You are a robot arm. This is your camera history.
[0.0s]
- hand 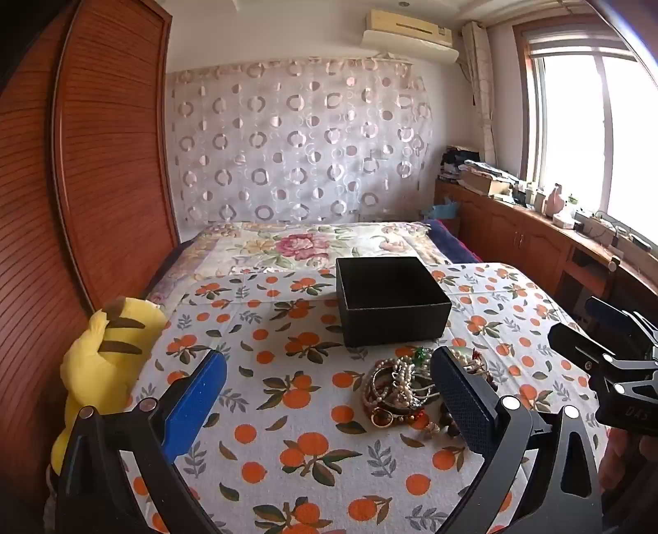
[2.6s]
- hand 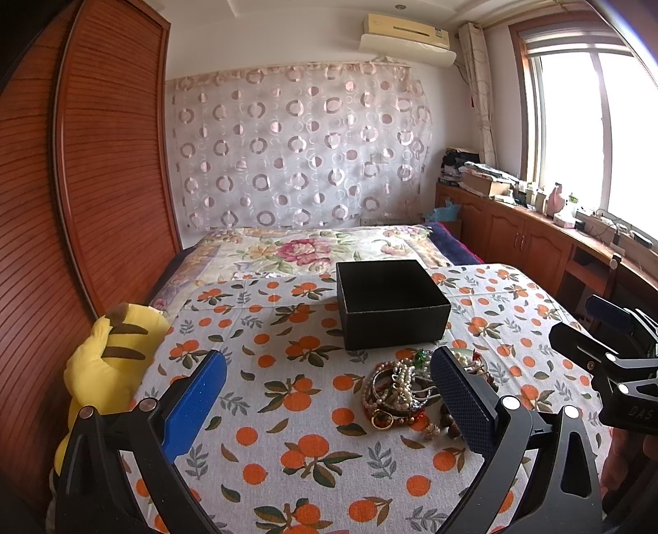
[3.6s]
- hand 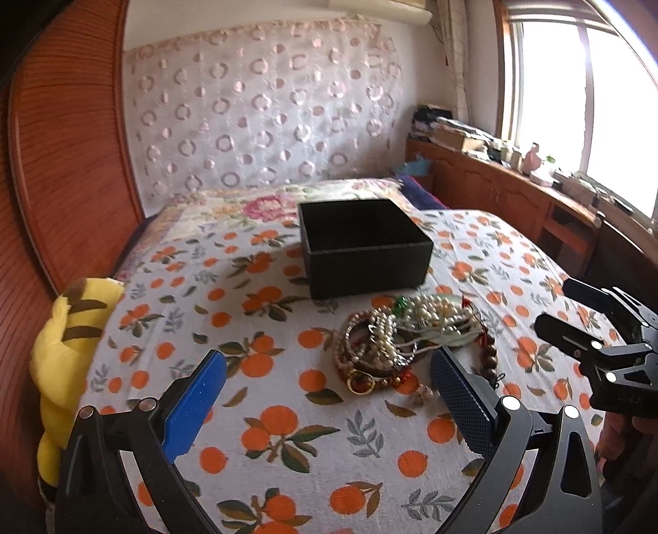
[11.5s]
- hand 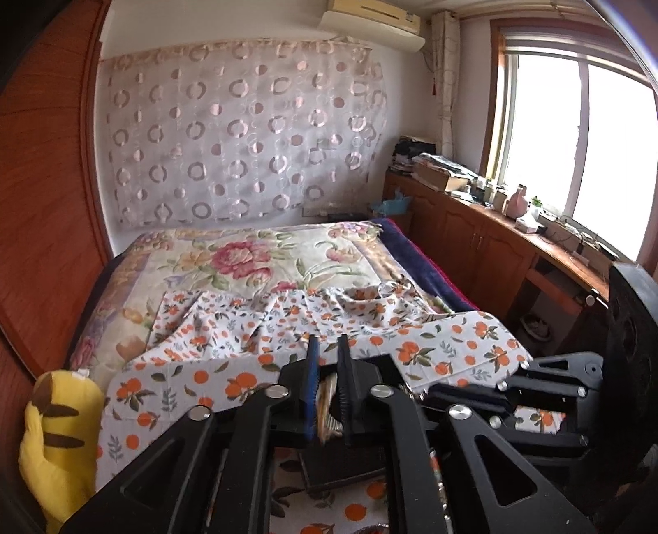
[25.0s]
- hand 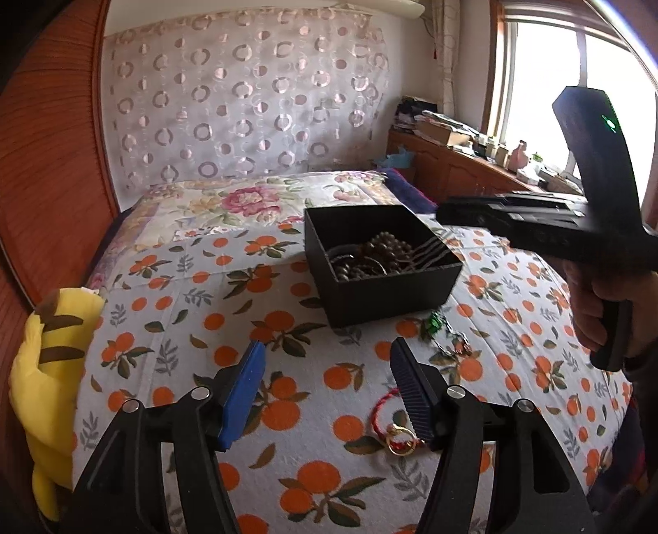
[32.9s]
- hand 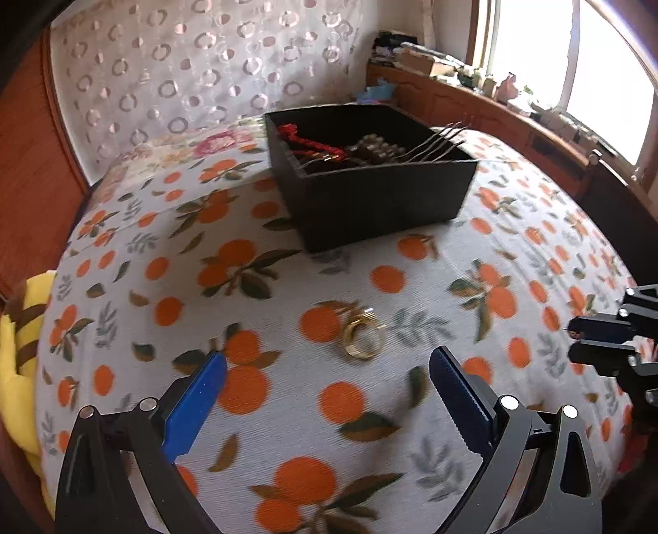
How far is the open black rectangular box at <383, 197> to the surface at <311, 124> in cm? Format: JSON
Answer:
{"value_cm": 12.2}
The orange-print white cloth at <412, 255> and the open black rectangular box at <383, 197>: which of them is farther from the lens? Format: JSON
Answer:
{"value": "orange-print white cloth"}
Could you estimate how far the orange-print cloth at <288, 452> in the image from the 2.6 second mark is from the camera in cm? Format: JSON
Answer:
{"value_cm": 18.2}
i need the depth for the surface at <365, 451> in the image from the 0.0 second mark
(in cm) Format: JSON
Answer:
{"value_cm": 18.0}
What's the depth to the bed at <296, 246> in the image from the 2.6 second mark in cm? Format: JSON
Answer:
{"value_cm": 130.2}
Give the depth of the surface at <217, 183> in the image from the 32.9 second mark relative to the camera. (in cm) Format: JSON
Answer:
{"value_cm": 21.2}
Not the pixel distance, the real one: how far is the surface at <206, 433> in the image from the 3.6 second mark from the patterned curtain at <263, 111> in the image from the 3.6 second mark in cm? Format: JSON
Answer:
{"value_cm": 211.3}
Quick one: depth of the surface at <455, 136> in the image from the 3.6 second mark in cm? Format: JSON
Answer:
{"value_cm": 145.8}
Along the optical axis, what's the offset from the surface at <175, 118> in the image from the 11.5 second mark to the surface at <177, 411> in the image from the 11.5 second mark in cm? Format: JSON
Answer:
{"value_cm": -106.9}
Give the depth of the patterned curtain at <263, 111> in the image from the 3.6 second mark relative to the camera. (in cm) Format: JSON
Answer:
{"value_cm": 163.0}
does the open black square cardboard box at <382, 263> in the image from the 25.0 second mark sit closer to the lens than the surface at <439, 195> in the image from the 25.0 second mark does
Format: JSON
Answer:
{"value": true}
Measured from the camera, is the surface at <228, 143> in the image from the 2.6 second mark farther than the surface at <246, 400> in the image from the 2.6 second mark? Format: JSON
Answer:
{"value": true}
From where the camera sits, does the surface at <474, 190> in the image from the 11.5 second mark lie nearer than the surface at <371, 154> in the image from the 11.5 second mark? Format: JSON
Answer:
{"value": true}
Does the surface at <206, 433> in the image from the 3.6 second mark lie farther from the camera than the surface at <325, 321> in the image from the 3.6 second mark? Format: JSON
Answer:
{"value": false}
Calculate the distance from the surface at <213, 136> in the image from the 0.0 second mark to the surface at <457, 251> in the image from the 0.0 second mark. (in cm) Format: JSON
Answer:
{"value_cm": 200.4}
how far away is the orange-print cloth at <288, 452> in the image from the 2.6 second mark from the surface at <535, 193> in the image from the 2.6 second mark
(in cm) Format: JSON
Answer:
{"value_cm": 203.9}
